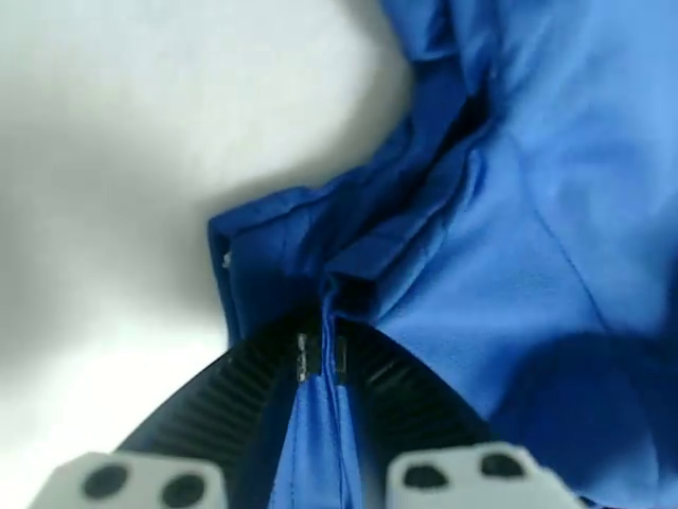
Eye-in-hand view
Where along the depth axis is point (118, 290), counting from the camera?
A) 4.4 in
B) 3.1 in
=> A)
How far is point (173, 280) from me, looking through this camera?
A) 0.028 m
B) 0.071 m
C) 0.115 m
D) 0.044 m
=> C)
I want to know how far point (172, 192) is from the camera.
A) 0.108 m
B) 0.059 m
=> A)
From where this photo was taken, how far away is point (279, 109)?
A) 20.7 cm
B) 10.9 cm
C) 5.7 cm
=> B)
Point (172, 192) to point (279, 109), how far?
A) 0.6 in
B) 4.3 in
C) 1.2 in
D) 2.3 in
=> C)
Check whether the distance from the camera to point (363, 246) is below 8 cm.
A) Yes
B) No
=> B)
